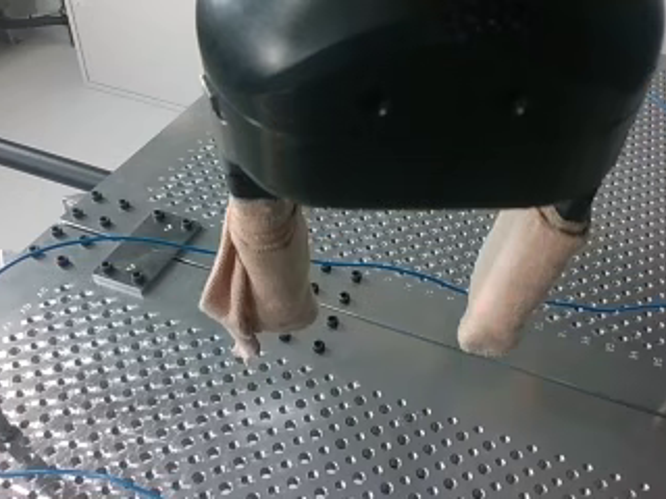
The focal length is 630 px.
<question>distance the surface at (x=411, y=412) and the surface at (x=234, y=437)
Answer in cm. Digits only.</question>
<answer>13.1</answer>
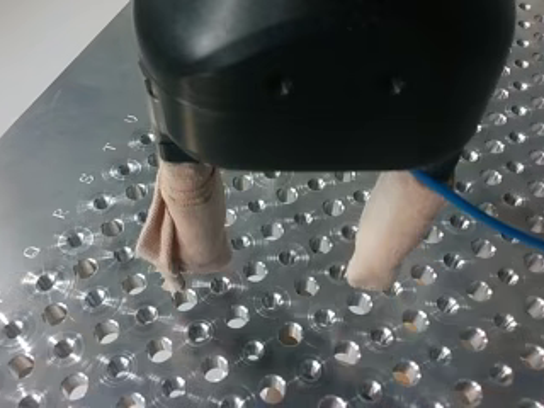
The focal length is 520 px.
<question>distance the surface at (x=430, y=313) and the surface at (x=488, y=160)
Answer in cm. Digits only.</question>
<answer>8.7</answer>
